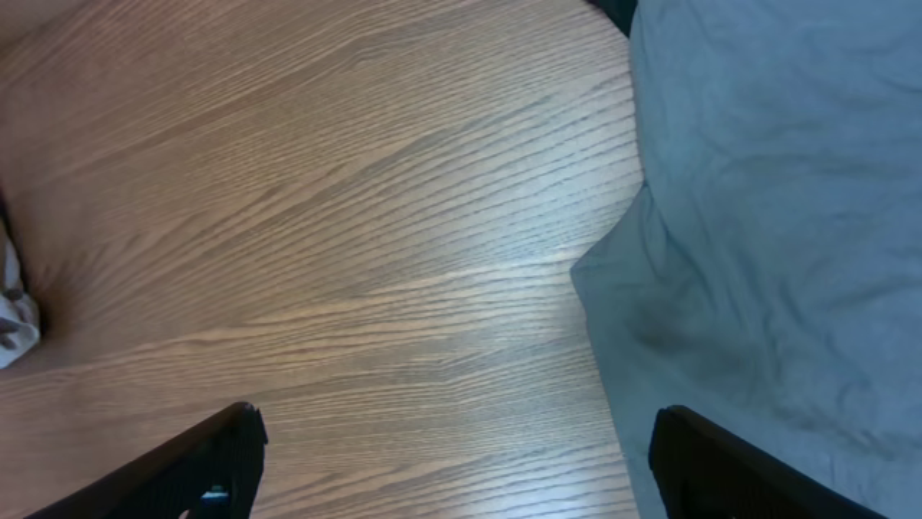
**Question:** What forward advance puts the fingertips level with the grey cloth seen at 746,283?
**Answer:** Close to 208 millimeters.

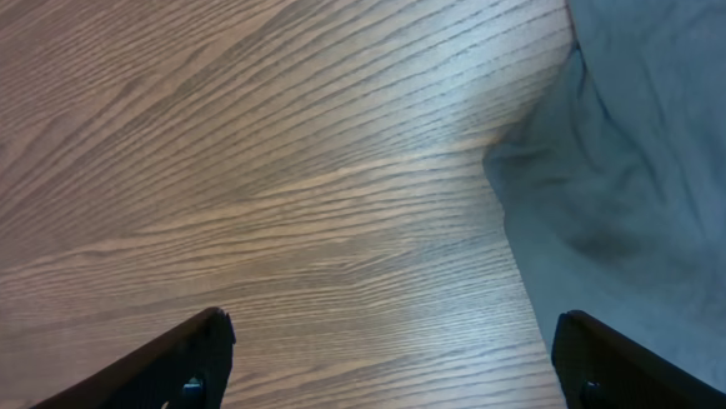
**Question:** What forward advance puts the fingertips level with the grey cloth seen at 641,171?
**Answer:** Close to 142 millimeters.

